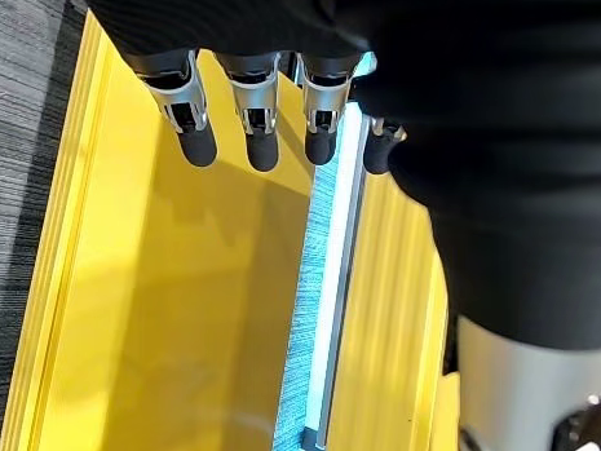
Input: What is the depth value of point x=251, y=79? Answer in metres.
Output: 0.144 metres, roughly.
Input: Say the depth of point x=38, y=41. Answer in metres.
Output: Somewhere near 0.501 metres.
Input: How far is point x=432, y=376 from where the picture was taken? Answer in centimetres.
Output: Approximately 16.9 centimetres.
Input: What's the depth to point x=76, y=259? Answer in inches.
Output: 15.1 inches, roughly.
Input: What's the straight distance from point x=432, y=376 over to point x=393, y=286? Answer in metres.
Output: Straight line: 0.041 metres.
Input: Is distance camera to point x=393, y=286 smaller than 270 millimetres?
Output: yes
